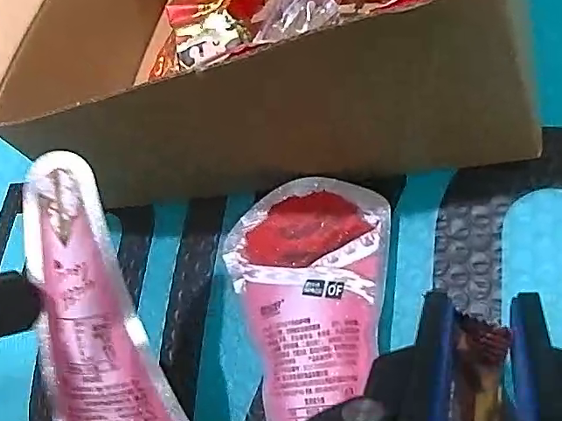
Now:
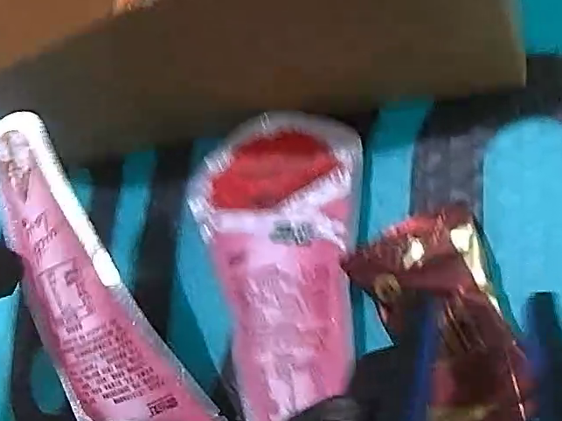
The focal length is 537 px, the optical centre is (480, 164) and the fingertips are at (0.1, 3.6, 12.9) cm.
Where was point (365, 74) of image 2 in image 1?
[392, 145]
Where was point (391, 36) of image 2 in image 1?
[421, 112]
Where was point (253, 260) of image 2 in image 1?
[285, 311]
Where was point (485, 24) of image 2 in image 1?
[507, 105]
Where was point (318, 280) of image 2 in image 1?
[348, 332]
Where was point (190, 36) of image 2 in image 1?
[226, 103]
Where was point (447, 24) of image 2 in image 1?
[472, 104]
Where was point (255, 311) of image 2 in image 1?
[287, 359]
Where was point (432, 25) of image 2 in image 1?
[457, 104]
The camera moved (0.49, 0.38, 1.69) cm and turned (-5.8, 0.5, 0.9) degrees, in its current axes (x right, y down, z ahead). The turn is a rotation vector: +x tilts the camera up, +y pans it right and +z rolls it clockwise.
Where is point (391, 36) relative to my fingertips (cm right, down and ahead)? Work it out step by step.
In image 1: (421, 112)
Lens distortion: too large to triangulate
Depth ≈ 14.7 cm
Right of the camera = (x - centre x) · depth / focal length = (391 - 480) · 14.7 / 537 = -2.4 cm
Down from the camera = (y - centre y) · depth / focal length = (36 - 164) · 14.7 / 537 = -3.5 cm
Offset = (right, down, depth) - fingertips = (-2.4, -3.5, 14.7) - (0.1, 3.6, 12.9) = (-2.5, -7.1, 1.8) cm
Would the fingertips close on that exact spot? no
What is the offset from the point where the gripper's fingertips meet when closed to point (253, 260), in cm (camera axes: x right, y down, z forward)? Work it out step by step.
In image 1: (285, 311)
Lens distortion: too large to triangulate
Depth ≈ 16.6 cm
Right of the camera ≈ -7.6 cm
Down from the camera ≈ 3.2 cm
Offset = (right, down, depth) - fingertips = (-7.6, 3.2, 16.6) - (0.1, 3.6, 12.9) = (-7.7, -0.4, 3.7) cm
Would the fingertips close on that exact spot? no
